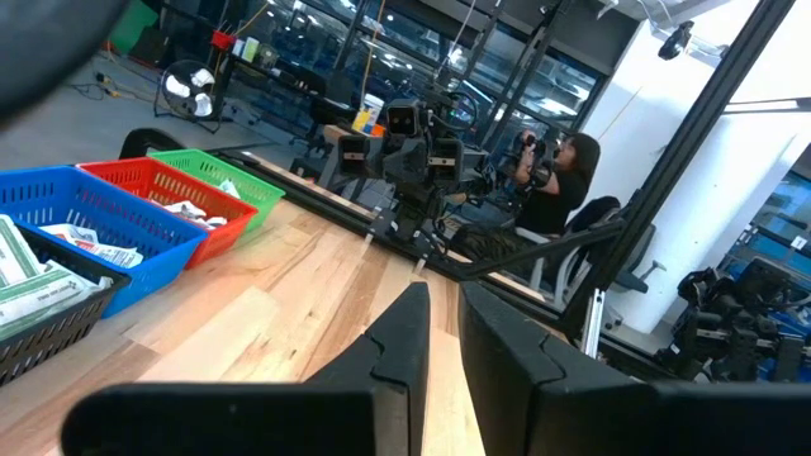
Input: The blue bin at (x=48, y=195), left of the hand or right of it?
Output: Left
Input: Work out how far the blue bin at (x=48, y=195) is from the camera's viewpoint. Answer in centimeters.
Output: 37.7 centimetres
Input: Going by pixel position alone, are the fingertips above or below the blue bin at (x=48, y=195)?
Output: Below
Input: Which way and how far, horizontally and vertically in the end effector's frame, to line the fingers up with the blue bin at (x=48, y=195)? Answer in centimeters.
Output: Left by 34.5 centimetres, down by 4.2 centimetres
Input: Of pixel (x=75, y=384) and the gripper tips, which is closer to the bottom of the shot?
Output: Pixel (x=75, y=384)
